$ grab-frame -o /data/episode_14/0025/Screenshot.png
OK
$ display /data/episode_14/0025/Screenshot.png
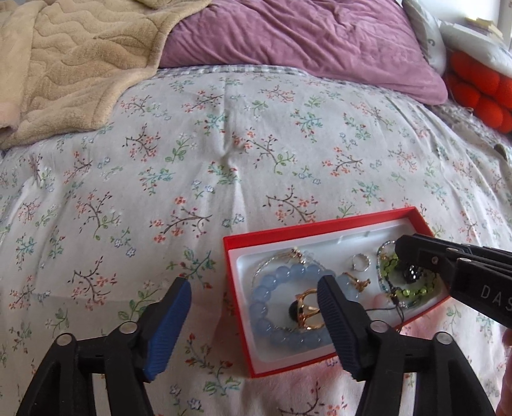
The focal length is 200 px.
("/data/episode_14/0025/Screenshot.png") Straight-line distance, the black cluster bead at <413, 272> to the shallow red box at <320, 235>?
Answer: 8.8 centimeters
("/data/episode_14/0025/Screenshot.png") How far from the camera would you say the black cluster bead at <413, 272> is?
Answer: 15.7 centimeters
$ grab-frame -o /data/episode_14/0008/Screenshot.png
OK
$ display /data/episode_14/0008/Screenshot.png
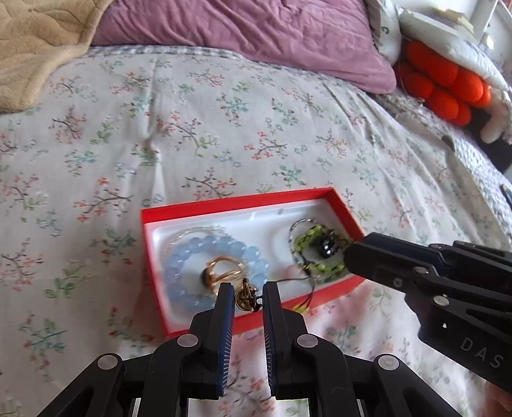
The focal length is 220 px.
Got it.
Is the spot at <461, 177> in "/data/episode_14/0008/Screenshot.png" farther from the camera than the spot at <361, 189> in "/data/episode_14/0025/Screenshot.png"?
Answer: Yes
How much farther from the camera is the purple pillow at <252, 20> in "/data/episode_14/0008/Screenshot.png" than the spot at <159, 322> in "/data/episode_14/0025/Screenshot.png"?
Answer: 39.6 centimeters
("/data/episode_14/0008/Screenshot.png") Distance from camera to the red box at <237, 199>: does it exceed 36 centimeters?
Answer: No
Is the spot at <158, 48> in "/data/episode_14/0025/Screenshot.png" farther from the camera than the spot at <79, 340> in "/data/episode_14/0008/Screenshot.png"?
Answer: Yes
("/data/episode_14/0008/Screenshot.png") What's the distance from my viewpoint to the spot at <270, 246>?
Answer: 20.9 centimeters
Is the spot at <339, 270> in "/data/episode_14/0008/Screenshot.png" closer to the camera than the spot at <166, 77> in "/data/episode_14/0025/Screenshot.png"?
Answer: Yes
